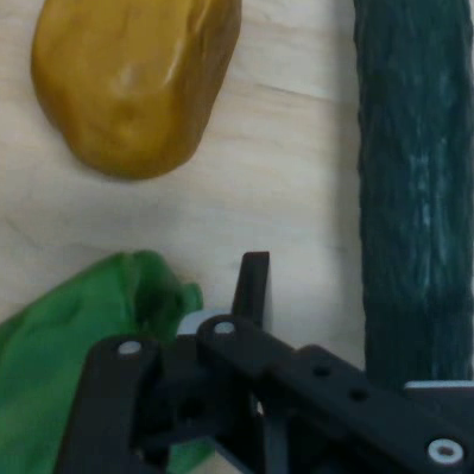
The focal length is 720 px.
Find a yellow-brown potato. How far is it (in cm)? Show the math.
Location: (139, 21)
Edges: (44, 2), (227, 65)
Size in the image = √((227 - 44)² + (65 - 2)²) = 194 px
Actual size ≈ 5.8 cm
Distance = focal length × actual size / size in the image = 720 × 5.8 / 194 = 21.5 cm
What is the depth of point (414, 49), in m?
0.210
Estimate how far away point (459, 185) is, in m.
0.208
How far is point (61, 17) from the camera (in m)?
0.210
